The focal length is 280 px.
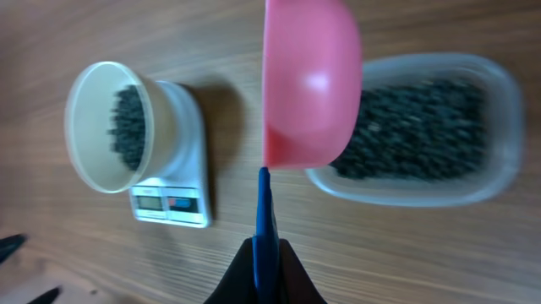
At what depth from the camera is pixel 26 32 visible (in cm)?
61.7

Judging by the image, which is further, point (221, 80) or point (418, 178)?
point (221, 80)

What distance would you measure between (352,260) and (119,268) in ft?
1.454

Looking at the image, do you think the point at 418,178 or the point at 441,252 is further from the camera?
the point at 441,252

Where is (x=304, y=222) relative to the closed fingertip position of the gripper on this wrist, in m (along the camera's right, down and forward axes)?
(0.047, 0.054, 0.250)

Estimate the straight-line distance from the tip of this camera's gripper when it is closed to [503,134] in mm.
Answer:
207

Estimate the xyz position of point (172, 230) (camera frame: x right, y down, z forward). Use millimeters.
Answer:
(-157, 131, 449)

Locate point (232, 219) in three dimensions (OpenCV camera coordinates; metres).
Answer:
(-0.050, 0.097, 0.393)

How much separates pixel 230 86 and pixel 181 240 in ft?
0.844

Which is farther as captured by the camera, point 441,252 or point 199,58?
point 199,58

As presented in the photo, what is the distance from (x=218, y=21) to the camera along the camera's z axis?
38.3 centimetres

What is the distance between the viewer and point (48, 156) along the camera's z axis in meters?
0.609

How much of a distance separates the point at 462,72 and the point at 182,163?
338 mm

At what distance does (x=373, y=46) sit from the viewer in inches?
11.63

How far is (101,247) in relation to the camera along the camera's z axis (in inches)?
21.30

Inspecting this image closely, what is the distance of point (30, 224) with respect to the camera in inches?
26.26

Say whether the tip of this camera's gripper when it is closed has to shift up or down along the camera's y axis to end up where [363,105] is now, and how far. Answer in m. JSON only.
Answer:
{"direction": "up", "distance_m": 0.081}

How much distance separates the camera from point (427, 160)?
0.251m

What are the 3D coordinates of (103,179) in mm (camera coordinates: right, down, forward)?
(-229, 39, 380)

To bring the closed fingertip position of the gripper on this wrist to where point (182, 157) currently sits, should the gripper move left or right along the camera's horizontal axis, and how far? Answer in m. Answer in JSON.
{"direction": "left", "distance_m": 0.120}

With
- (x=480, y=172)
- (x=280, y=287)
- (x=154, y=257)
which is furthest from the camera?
(x=154, y=257)

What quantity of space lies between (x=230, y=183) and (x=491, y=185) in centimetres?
29.1

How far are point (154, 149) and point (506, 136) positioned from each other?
0.332 m

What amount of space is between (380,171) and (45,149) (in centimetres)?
70.5

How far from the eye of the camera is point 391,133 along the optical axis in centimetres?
26.8

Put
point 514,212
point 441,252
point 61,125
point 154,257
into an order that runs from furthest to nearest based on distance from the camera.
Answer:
point 61,125, point 154,257, point 441,252, point 514,212

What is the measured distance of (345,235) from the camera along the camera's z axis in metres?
0.322
